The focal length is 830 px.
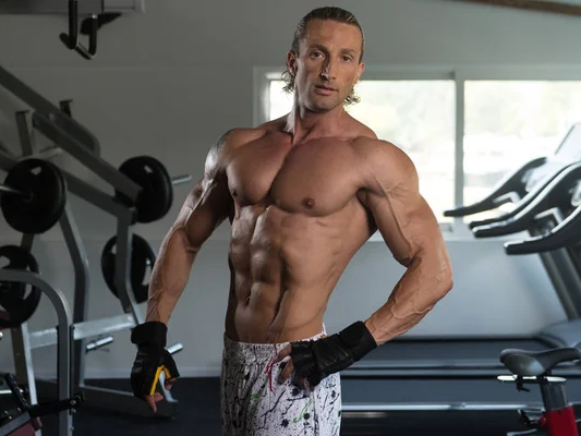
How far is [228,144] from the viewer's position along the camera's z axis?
6.38ft

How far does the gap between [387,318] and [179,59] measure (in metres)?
3.81

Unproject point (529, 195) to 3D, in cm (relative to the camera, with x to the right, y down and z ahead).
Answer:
(122, -11, 428)

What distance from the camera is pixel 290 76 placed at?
1955mm

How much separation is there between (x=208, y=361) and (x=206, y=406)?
0.70 meters

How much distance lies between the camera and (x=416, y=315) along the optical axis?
1.74 meters

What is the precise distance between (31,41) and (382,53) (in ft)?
7.19

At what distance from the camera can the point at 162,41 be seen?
17.0 ft

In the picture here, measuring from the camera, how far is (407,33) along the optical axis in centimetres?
526

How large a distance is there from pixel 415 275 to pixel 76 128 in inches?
135

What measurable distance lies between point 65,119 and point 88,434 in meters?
1.80

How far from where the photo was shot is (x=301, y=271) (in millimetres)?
1787

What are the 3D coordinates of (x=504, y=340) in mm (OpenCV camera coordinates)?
(1366, 784, 5331)

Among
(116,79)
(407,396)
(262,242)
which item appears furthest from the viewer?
(116,79)

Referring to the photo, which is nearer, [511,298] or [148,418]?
[148,418]

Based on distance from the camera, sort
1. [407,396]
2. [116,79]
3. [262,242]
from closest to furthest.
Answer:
[262,242] → [407,396] → [116,79]

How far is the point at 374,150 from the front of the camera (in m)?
1.80

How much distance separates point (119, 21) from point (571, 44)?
2.86 m

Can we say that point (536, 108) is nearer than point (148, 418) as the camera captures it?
No

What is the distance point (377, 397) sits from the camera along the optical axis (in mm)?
3970

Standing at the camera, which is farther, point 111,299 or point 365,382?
point 111,299

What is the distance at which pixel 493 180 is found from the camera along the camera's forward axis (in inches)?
219

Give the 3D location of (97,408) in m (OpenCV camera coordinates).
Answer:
(-1.04, 1.03, 4.50)
